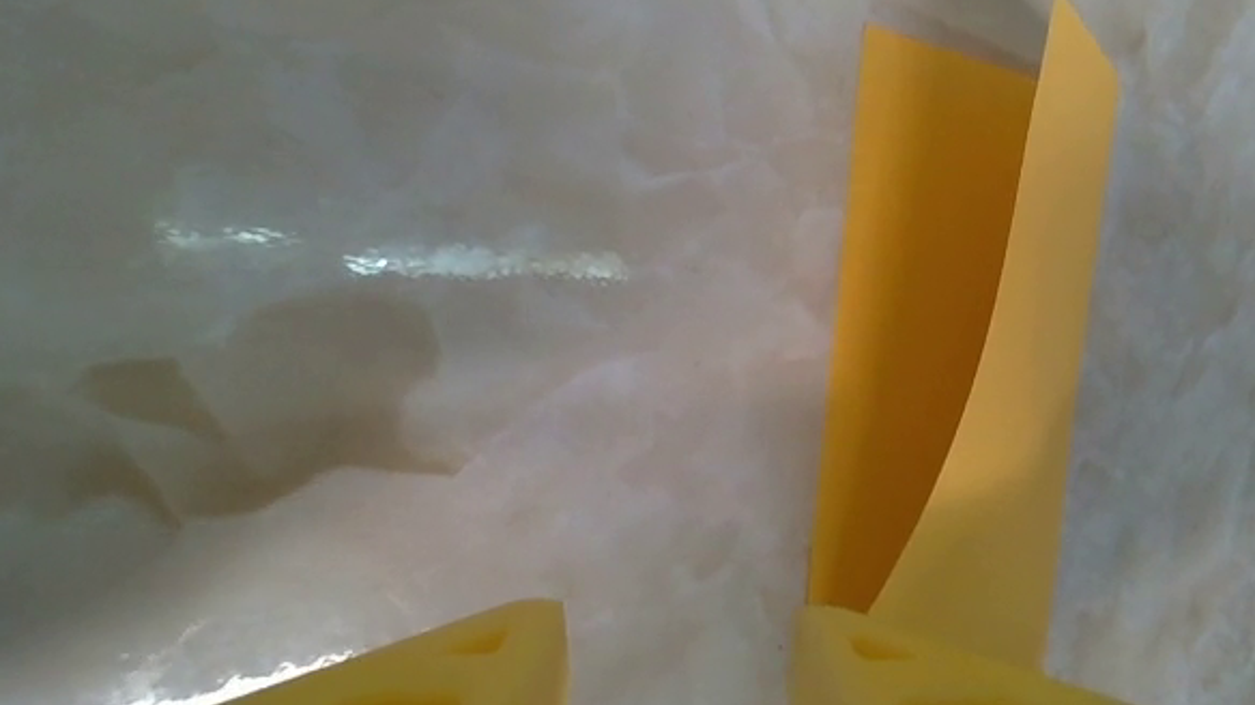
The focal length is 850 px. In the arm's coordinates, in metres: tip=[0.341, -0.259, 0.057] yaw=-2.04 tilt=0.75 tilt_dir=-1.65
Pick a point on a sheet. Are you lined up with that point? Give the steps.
Sheet: pixel (968, 284)
Going straight down, the gripper lands at: (487, 518)
Gap right in the picture ≈ 0.118 m
Gap up in the picture ≈ 0.026 m
Picture right, in the arm's axes = (cos(yaw), sin(yaw)) = (cos(-2.04), sin(-2.04)) = (-0.452, -0.892)
Picture up, in the arm's axes = (-sin(yaw), cos(yaw)) = (0.892, -0.452)
Move = gap right × picture right + gap up × picture up = 0.118 × (-0.452, -0.892) + 0.026 × (0.892, -0.452) = (-0.030, -0.117) m
Target = tip + move = (0.341, -0.259) + (-0.030, -0.117) = (0.311, -0.376) m
Distance to move = √((-0.030)² + (-0.117)²) = 0.121 m
Lined up (within 0.02 m)? 0.121 ≥ 0.02, so no
